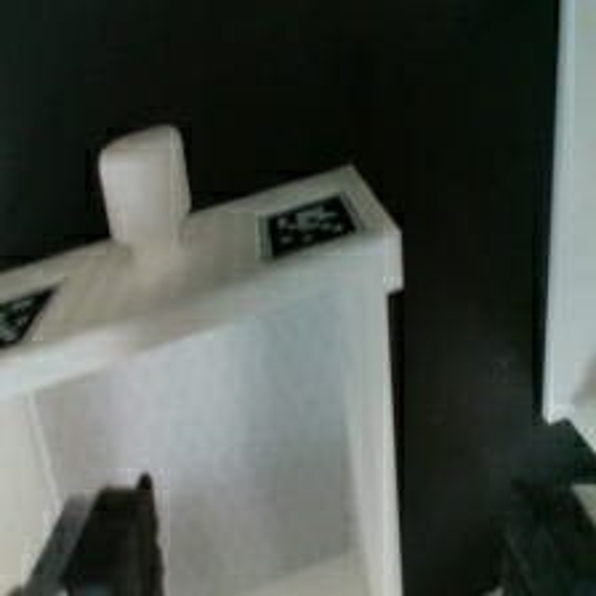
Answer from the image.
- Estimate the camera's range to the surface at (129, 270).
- 4.2 in
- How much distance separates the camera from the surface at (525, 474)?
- 6.5 in
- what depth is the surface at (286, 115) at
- 5.0 in
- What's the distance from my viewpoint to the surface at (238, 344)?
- 5.4 in
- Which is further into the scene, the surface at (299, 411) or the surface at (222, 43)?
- the surface at (299, 411)
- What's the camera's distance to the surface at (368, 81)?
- 5.0 in
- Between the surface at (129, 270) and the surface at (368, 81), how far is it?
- 2.9 in
